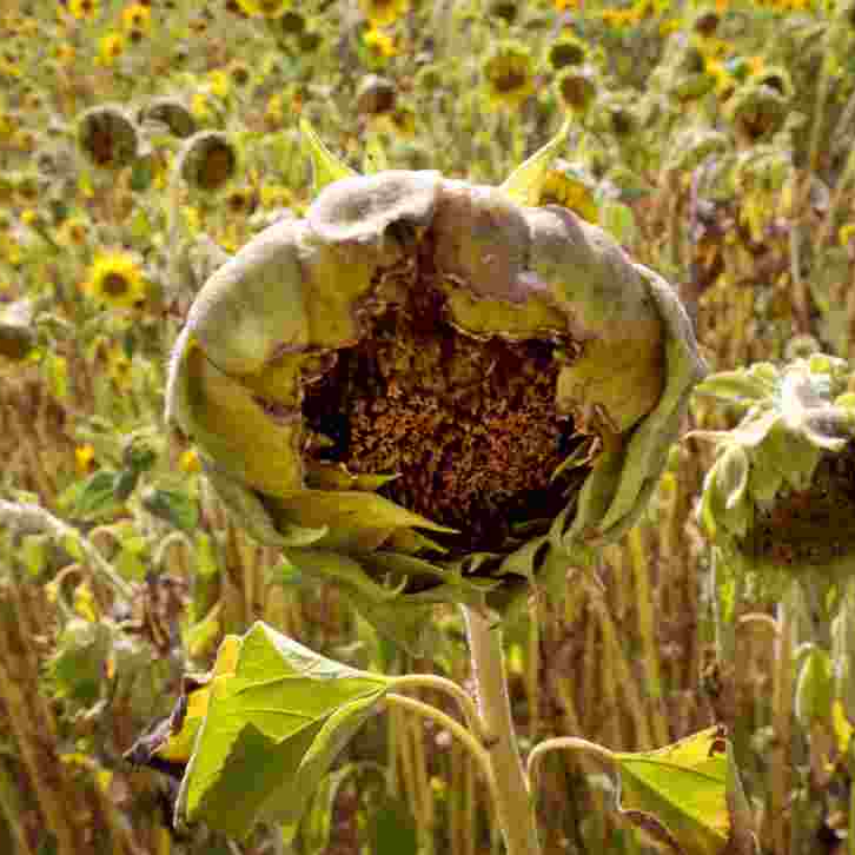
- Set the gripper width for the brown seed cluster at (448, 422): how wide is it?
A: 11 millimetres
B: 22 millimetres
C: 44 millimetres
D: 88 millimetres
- D
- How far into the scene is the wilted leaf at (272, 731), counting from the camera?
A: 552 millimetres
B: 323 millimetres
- A
